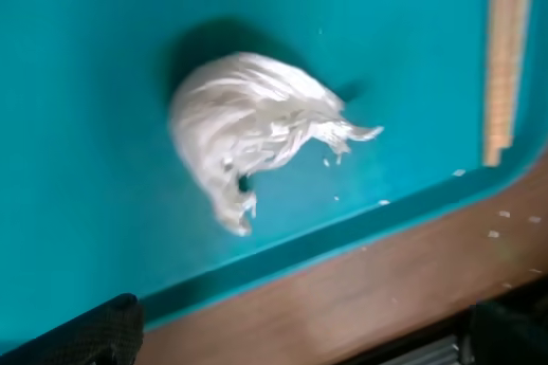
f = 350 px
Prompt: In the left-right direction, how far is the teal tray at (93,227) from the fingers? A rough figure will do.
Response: left 5 inches

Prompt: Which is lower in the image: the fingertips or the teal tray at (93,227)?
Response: the fingertips

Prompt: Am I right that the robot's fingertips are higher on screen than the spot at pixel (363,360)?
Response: yes

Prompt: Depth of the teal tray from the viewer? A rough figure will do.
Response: roughly 8 inches

